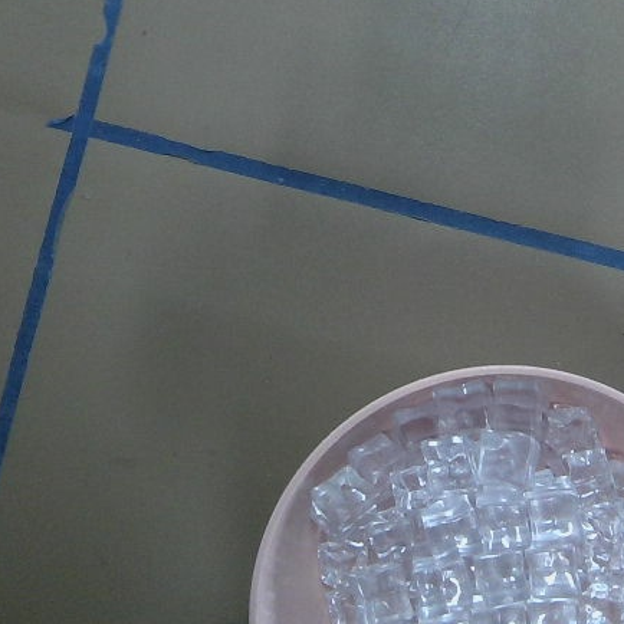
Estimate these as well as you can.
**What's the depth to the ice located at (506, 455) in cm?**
It's roughly 29.8 cm from the lens.

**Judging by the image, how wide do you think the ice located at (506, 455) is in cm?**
2.7 cm wide.

